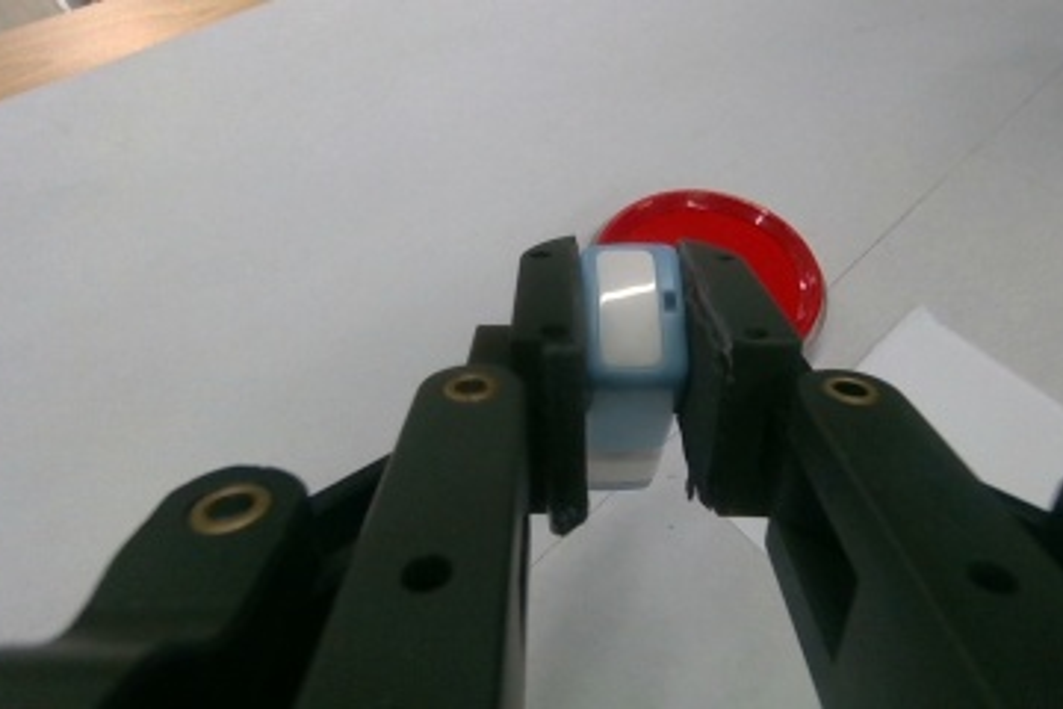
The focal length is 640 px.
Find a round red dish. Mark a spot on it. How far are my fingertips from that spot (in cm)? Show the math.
Where the fingertips would meet: pixel (610, 326), depth ≈ 10.8 cm
Round red dish: pixel (680, 214), depth ≈ 22.6 cm
Ahead = object depth - fingertip depth = 22.6 - 10.8 = 11.8 cm
Right of the fingertips ≈ 3.0 cm
Down from the fingertips ≈ -4.5 cm
Straight-line distance = √(ahead² + right² + down²) = √(11.8² + 3.0² + (-4.5)²) = 13.0 cm
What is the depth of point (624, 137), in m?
0.267
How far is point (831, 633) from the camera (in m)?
0.072
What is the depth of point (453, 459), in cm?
6.7
